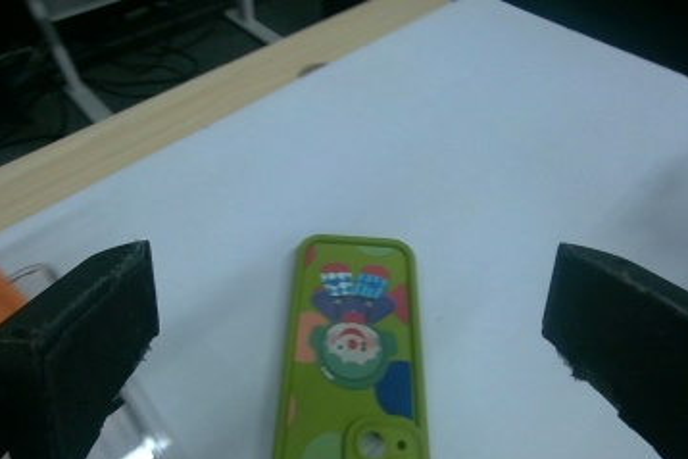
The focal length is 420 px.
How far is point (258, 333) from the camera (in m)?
0.247
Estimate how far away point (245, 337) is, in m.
0.245
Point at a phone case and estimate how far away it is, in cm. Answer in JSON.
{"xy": [350, 417], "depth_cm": 20.9}
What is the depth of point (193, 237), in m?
0.288
